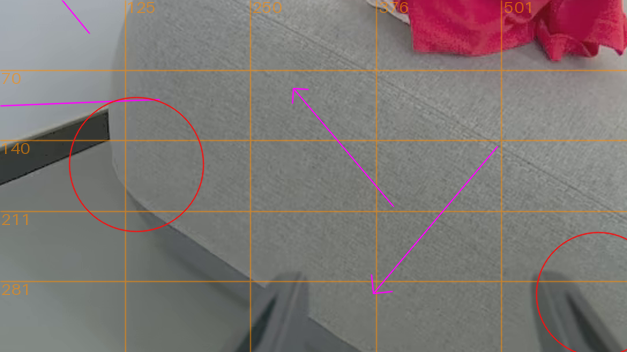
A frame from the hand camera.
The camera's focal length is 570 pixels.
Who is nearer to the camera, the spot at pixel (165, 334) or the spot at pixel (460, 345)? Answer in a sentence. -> The spot at pixel (460, 345) is in front.
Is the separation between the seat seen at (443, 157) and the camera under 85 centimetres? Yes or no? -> yes
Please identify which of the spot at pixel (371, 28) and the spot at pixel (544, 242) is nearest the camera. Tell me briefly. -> The spot at pixel (544, 242), it seems.
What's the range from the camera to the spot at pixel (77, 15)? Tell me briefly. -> Somewhere near 67.1 centimetres.
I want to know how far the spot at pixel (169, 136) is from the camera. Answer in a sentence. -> It's roughly 48.1 centimetres from the lens.
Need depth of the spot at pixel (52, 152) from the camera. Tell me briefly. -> Around 73.7 centimetres.
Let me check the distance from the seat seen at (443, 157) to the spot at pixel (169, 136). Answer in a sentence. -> It's about 23.4 centimetres.
